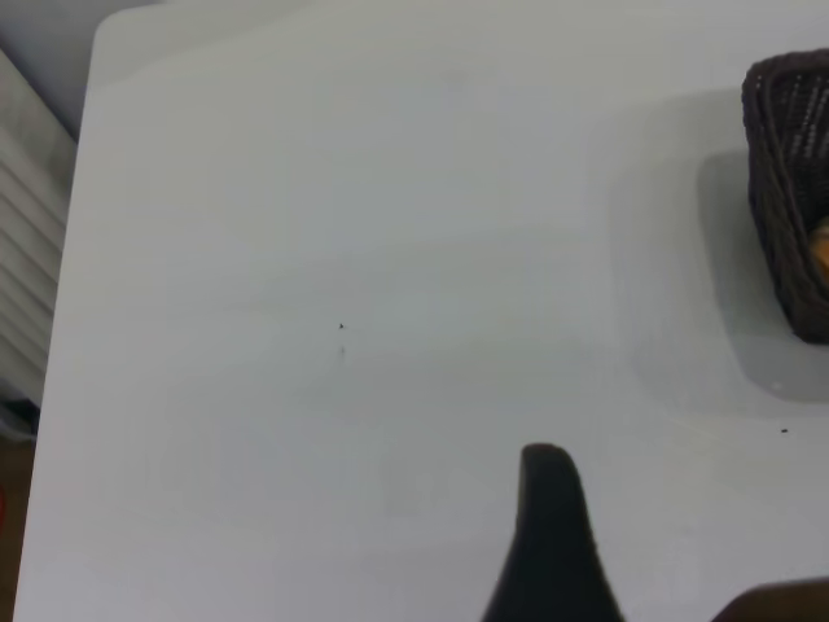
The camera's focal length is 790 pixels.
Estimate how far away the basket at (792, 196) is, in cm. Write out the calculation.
Actual size ≈ 16.6 cm
Edge pixels: (784, 55), (784, 315)
Size in pixels = 315 - 55 = 260 px
Depth = focal length · actual size / size in pixels = 790 · 16.6 / 260 = 50.4 cm
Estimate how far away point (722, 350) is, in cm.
52.3
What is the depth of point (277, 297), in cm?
57.9
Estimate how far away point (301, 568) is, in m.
0.487
